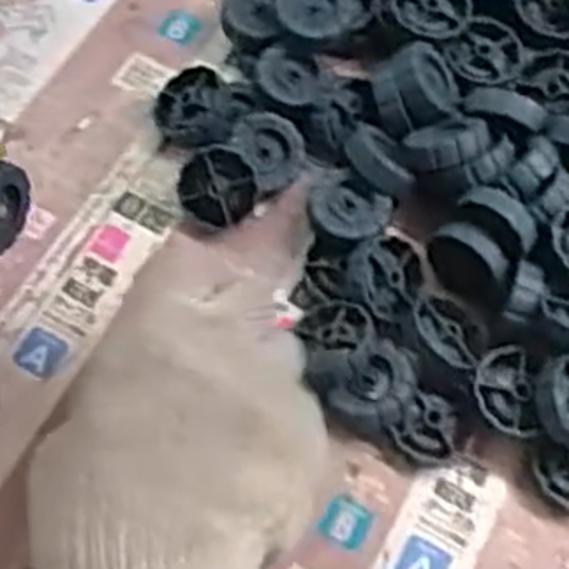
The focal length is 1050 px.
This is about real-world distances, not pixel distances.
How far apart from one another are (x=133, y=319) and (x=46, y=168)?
0.162m

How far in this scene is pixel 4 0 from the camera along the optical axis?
22.51 inches

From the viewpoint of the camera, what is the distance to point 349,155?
0.505 metres

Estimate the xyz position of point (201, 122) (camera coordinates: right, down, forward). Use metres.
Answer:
(-0.041, -0.080, 0.516)

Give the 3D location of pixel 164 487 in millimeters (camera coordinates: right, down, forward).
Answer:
(-40, 67, 347)

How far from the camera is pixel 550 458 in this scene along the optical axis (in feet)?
1.514

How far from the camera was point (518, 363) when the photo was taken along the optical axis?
0.468 metres

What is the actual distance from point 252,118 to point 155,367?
180 mm

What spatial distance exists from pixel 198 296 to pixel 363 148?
5.73 inches

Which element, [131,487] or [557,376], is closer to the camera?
[131,487]

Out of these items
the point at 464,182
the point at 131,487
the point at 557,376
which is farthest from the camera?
the point at 464,182

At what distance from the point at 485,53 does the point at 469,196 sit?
9.6 cm

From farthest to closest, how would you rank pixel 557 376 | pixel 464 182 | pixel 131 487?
pixel 464 182
pixel 557 376
pixel 131 487

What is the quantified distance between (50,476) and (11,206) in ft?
0.422

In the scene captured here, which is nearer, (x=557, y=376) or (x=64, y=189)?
(x=557, y=376)

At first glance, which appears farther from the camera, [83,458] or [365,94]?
[365,94]

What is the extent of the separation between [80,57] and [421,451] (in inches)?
10.75

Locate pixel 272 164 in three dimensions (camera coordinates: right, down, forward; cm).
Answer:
(-0.6, -5.8, 51.4)

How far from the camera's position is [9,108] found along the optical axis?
53.7cm

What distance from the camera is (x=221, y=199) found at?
0.497 m

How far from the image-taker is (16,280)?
0.497m

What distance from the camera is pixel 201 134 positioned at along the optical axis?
51.7cm

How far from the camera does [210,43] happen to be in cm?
55.7
